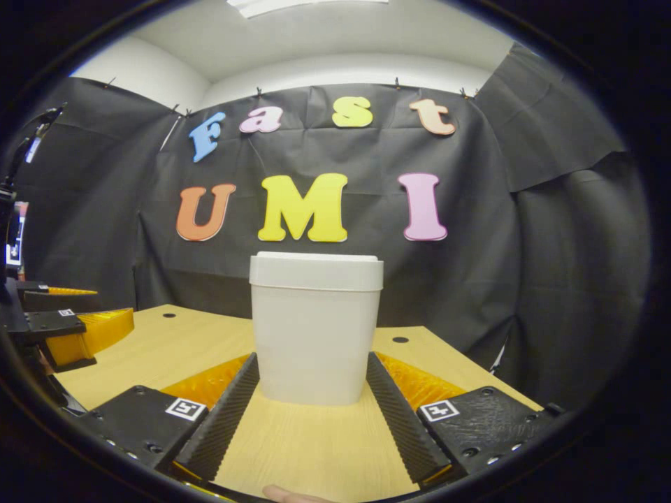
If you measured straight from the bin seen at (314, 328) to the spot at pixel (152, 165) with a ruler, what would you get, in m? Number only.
1.317
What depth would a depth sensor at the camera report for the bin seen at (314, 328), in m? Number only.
0.295
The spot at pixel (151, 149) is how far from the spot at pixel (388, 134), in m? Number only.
1.268
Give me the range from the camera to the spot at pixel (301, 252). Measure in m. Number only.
0.836
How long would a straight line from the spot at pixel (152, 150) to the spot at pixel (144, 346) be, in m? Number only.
1.163
